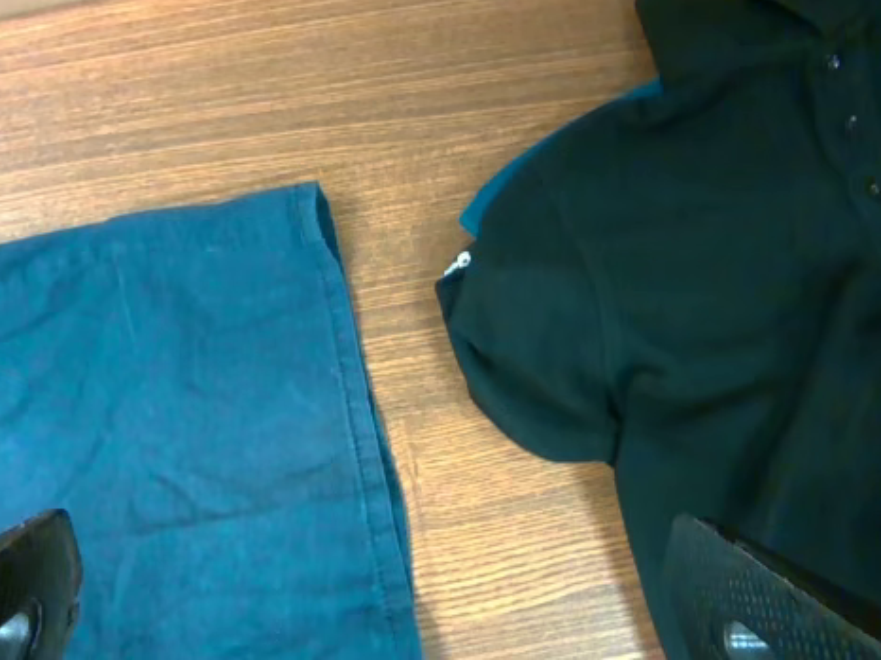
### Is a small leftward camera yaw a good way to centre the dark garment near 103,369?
yes

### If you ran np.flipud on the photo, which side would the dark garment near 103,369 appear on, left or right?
left

